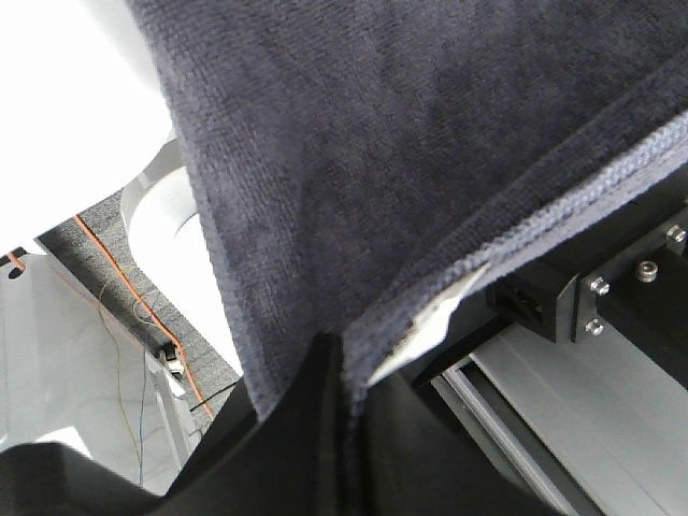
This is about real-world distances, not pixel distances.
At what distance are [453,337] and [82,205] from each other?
27.1 cm

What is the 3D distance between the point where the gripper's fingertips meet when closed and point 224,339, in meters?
0.415

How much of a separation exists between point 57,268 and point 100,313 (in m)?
0.132

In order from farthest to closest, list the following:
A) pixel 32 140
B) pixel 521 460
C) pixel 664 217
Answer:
pixel 521 460, pixel 664 217, pixel 32 140

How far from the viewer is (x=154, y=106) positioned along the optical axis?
0.497 feet

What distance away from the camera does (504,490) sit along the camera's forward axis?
63mm

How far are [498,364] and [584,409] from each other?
6.0 cm

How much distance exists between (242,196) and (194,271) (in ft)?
1.082

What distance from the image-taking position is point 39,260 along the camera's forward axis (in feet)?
3.155

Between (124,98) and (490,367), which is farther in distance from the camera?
(490,367)

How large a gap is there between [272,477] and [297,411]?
0.018 meters

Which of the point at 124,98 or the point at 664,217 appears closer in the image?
the point at 124,98

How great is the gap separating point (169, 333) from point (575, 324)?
1145mm

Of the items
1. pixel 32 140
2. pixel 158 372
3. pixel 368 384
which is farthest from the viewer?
pixel 158 372

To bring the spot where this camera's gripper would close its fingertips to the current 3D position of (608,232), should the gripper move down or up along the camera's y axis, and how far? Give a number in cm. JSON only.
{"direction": "up", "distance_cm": 3.3}

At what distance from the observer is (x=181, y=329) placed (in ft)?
4.274

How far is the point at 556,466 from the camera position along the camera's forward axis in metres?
0.348

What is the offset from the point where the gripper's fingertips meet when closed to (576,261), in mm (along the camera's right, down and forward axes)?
(121, -18, 153)

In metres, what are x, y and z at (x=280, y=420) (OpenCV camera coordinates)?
(-0.010, 0.029, 0.082)

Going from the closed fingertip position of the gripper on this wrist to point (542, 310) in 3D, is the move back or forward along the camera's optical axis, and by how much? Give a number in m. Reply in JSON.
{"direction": "forward", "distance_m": 0.172}

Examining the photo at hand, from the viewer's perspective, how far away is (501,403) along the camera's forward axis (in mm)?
381

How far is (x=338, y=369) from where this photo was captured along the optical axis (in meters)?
0.099

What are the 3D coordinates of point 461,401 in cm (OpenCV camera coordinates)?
(8.9, 12.4, 39.7)

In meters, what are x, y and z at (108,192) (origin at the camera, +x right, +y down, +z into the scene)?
(-0.071, -0.013, 0.162)

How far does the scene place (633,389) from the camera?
34.4 cm

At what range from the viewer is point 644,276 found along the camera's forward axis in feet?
0.889

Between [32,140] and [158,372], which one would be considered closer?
[32,140]
